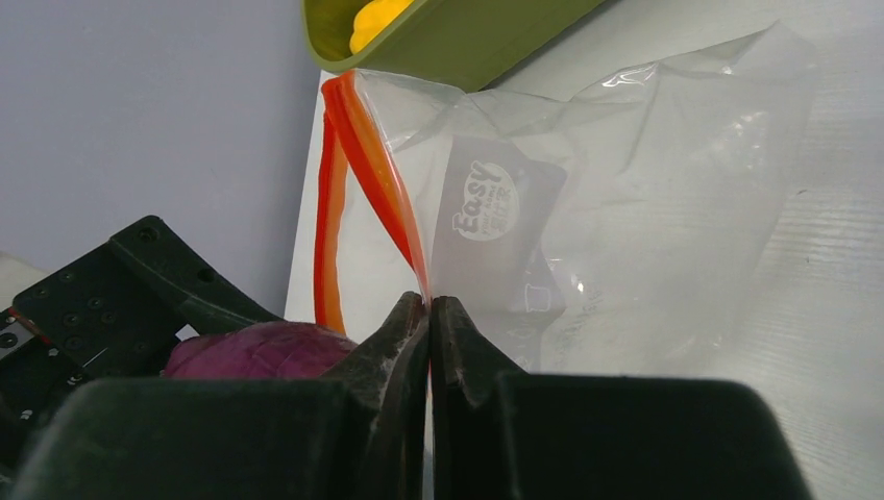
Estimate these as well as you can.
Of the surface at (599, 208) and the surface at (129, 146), the surface at (129, 146) is higher.
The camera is 38 centimetres above the work surface.
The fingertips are 27 centimetres off the work surface.
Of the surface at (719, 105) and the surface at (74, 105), the surface at (74, 105) is higher.
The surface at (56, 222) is 28 centimetres above the work surface.
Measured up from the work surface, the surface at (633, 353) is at 2 centimetres.
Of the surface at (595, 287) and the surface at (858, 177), the surface at (858, 177) is lower.
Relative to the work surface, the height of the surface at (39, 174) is 30 centimetres.
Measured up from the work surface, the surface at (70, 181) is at 28 centimetres.
